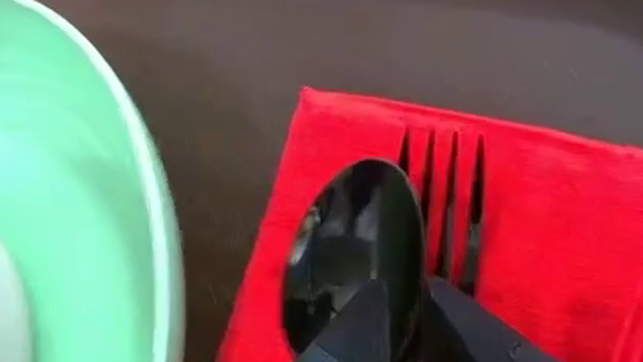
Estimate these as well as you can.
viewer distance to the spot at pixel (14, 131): 205 millimetres
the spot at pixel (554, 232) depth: 121 millimetres
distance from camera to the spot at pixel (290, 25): 183 millimetres
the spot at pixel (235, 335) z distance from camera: 154 millimetres
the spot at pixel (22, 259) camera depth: 193 millimetres
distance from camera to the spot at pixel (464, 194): 131 millimetres
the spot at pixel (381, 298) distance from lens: 90 millimetres
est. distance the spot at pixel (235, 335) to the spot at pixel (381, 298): 78 millimetres
